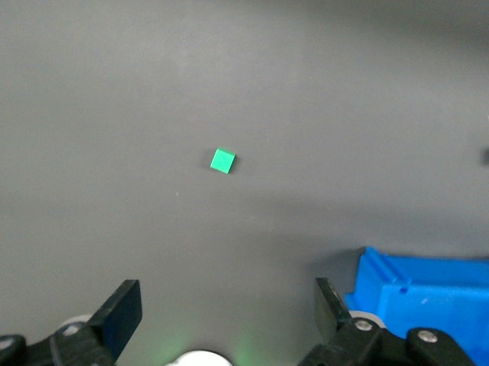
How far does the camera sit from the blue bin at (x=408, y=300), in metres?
Its depth is about 0.640 m.
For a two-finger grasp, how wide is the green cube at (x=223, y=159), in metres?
Approximately 0.035 m.
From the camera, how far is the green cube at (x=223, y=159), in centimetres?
Approximately 54.9 cm.
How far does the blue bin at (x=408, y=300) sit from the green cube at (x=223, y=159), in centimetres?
About 50.5 cm apart.
